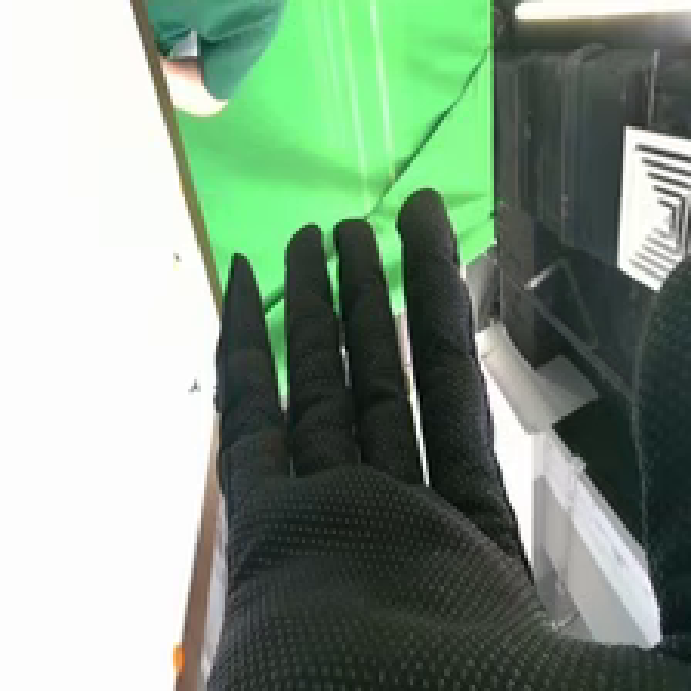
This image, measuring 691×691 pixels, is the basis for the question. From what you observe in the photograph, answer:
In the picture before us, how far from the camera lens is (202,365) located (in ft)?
1.34

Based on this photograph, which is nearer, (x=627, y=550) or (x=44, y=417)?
(x=44, y=417)

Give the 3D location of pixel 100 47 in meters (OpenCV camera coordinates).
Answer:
(-0.218, -0.145, 0.303)

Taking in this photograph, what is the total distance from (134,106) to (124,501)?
236mm

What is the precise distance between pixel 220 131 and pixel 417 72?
0.70 m

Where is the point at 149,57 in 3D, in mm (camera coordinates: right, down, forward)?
(-240, -193, 415)

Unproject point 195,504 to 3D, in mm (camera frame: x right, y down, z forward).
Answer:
(-147, 88, 333)

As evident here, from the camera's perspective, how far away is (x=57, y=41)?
247 mm

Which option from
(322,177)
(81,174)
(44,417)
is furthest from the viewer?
(322,177)

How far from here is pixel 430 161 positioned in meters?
1.27

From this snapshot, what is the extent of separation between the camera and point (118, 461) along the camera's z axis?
0.777ft

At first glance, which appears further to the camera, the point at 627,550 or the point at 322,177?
the point at 627,550

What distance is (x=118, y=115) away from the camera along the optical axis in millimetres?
315

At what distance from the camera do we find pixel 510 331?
7.840 feet

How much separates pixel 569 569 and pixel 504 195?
139.3 centimetres

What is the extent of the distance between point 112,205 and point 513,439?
239.6cm

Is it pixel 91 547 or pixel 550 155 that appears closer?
pixel 91 547

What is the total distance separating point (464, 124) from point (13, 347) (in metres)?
1.31

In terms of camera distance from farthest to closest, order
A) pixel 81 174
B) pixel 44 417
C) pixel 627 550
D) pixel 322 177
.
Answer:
1. pixel 627 550
2. pixel 322 177
3. pixel 81 174
4. pixel 44 417

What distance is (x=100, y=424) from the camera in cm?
22.5

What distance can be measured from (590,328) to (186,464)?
2245 mm

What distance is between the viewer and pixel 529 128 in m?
1.91

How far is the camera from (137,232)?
1.029 feet
